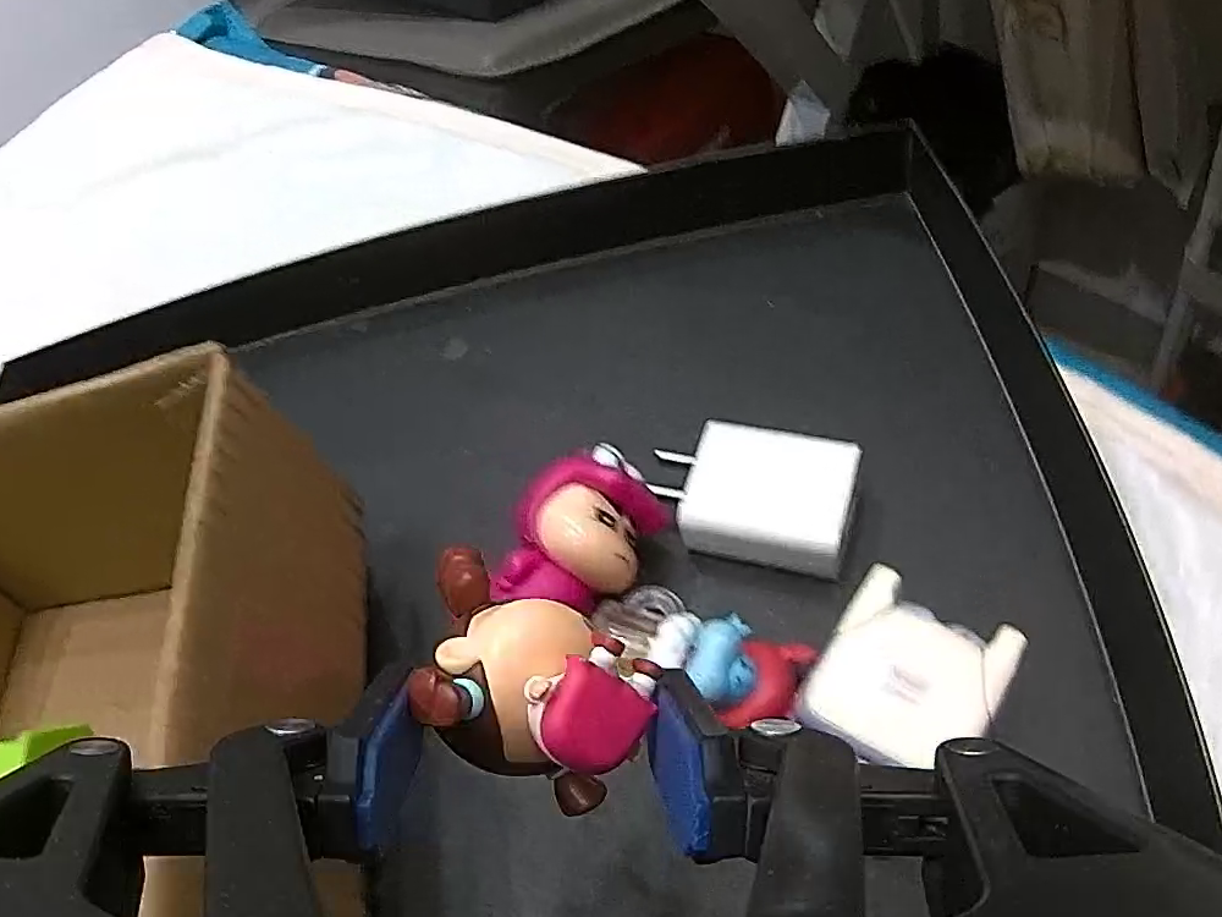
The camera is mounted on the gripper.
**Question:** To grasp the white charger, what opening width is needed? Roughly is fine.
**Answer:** About 5 cm, judging by the image.

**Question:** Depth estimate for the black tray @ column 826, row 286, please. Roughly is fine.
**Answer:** Approximately 30 cm.

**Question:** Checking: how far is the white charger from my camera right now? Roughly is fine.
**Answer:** 24 cm.

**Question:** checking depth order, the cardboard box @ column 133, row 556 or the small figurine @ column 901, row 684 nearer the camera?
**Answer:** That's the small figurine.

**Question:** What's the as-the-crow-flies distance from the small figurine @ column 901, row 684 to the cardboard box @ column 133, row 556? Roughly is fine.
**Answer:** It comes to 22 cm.

